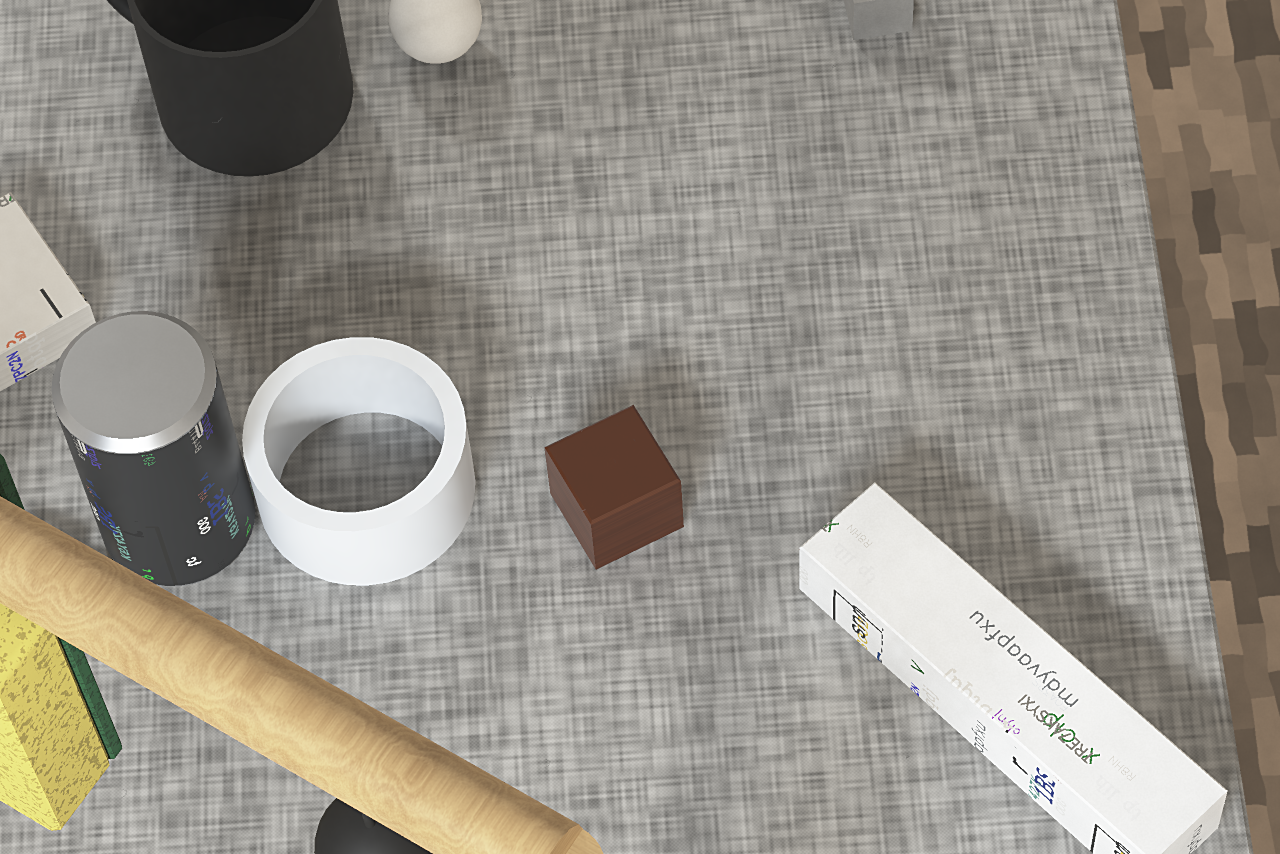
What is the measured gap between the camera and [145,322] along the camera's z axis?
1.394 metres

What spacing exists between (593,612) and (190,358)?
8.05 inches

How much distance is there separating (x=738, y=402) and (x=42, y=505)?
303mm

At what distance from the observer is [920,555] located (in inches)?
55.98

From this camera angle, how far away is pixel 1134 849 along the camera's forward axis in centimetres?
135.6

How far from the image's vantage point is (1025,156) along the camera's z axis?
5.133 feet

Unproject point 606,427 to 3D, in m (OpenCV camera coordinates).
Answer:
(-0.014, 0.000, 1.454)

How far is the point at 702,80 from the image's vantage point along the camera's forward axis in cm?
159.3

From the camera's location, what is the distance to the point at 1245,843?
1394 mm

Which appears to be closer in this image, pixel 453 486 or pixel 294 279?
pixel 453 486

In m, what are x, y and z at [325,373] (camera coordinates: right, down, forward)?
(-0.134, -0.023, 1.477)

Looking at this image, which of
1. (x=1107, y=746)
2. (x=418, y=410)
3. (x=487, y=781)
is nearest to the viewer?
(x=487, y=781)

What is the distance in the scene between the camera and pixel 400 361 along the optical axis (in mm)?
1467

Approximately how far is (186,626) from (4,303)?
54.6 cm

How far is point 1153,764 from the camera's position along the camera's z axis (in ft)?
4.498

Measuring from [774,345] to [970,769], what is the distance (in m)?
0.218

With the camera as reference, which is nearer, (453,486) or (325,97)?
(453,486)
